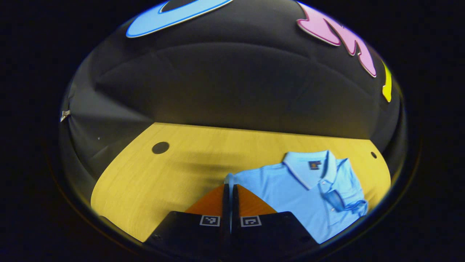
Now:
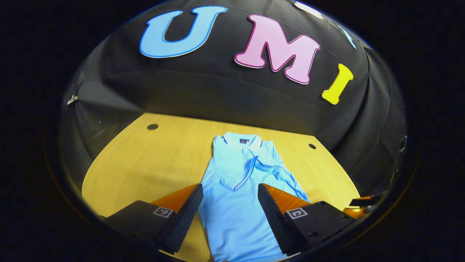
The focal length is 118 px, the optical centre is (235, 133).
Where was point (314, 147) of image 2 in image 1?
[375, 156]
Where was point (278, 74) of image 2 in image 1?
[354, 60]
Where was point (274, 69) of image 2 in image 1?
[350, 51]
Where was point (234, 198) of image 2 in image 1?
out of view
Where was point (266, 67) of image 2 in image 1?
[341, 46]
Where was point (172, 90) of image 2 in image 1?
[180, 80]
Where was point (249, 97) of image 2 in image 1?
[329, 90]
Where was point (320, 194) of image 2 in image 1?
out of view
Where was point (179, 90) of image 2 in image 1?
[193, 77]
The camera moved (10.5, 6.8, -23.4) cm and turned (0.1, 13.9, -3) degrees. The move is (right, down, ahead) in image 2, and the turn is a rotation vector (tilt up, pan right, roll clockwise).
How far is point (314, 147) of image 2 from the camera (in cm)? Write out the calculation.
Match in image 1: (375, 156)
Lens distortion: too large to triangulate
Depth by eye ≈ 52.4 cm
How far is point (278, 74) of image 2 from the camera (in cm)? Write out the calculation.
Match in image 1: (354, 60)
Lens distortion: too large to triangulate
Depth by eye ≈ 38.2 cm
